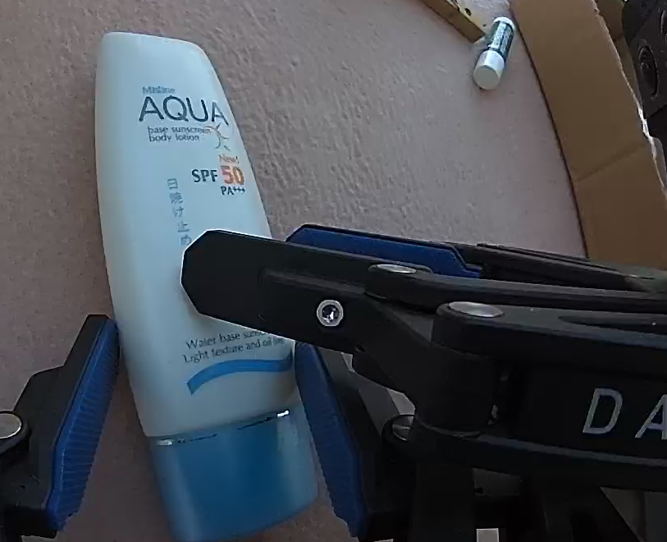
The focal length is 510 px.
The camera is separated from the surface at <306, 273> by 93 mm.
Between the surface at <257, 435> and the surface at <365, 34>, the distance is 183 mm.
Between the surface at <126, 219> and the surface at <258, 16>, the distance is 117 mm.
Measured from the camera, the surface at <365, 34> is 218 mm away.
Measured from the camera, the surface at <126, 219> is 112 mm away.
Depth comparison of the surface at <101, 257> and the surface at <444, 231>: the farther is the surface at <444, 231>.
